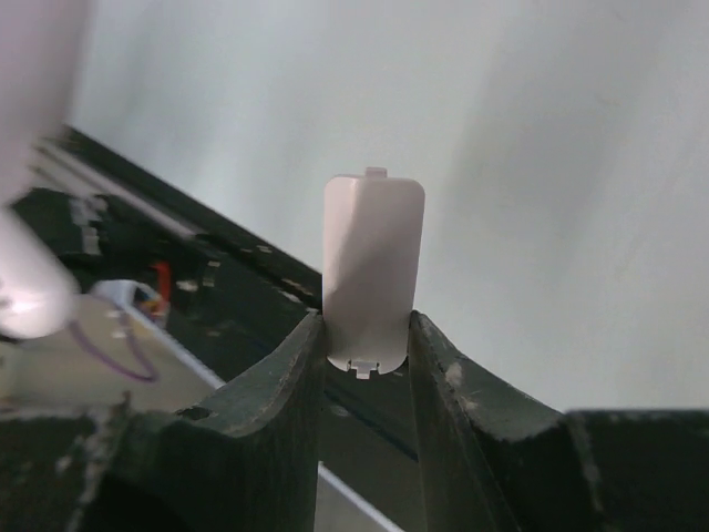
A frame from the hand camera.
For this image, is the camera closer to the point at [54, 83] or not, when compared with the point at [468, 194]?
No.
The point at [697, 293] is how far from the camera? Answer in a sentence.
The point at [697, 293] sits about 26.5 centimetres away.
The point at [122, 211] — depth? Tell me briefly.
55.2 centimetres or so.
